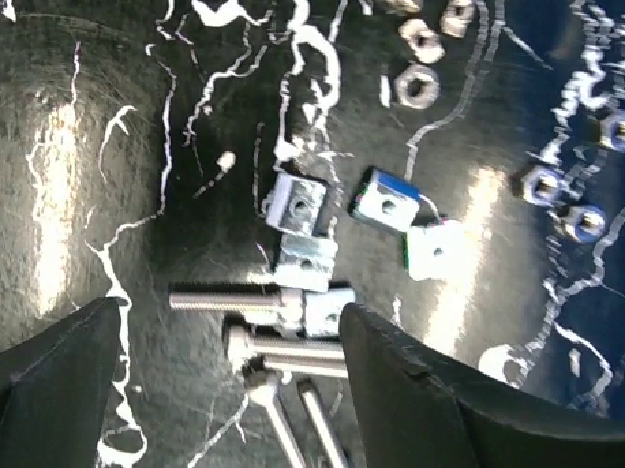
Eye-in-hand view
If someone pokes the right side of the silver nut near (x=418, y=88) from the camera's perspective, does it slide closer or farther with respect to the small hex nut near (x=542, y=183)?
farther

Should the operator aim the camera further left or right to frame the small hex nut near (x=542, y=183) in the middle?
right

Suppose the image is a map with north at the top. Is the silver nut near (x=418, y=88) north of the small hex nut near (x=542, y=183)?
yes

